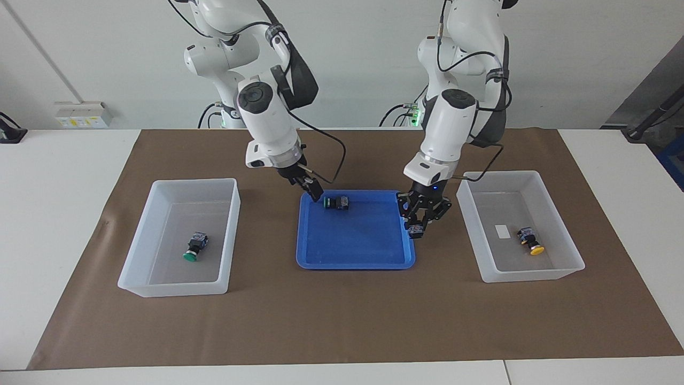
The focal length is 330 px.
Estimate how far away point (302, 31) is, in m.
1.576
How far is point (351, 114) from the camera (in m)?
2.029
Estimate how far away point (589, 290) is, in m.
0.904
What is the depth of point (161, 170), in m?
1.110
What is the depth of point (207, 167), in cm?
112.2
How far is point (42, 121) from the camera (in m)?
1.918
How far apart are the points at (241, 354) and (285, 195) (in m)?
0.473
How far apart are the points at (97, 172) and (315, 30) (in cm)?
109.6
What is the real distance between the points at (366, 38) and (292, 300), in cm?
131.7
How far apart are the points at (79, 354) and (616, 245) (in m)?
1.483
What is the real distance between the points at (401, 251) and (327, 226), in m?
0.229
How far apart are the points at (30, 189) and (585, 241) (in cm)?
173.9
